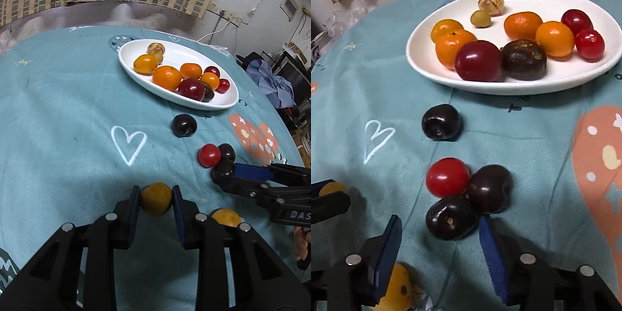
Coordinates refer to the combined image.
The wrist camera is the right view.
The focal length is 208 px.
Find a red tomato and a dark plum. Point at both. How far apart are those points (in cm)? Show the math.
Red tomato: at (447, 177), depth: about 13.6 cm
Dark plum: at (451, 217), depth: about 11.9 cm
Offset in the image plane: about 2.3 cm
Depth offset = 13.6 - 11.9 = 1.7 cm
Distance = sqrt(offset in the image plane^2 + depth offset^2) = sqrt(2.3^2 + 1.7^2) = 2.9 cm
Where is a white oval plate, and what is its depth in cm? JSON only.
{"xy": [594, 72], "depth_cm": 10.8}
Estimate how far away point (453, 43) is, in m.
0.17
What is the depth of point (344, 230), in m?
0.17
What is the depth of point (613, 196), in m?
0.10
